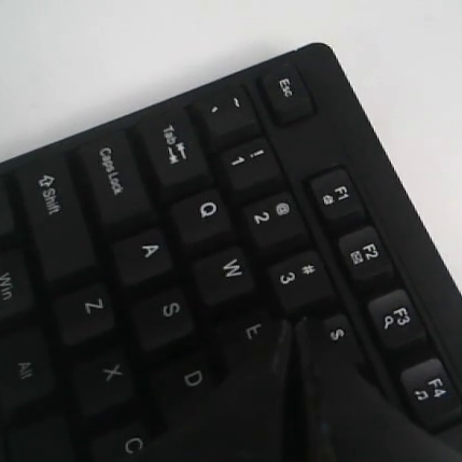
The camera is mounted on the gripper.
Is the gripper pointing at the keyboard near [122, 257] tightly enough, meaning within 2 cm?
no
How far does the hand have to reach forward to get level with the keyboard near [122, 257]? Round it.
4 cm
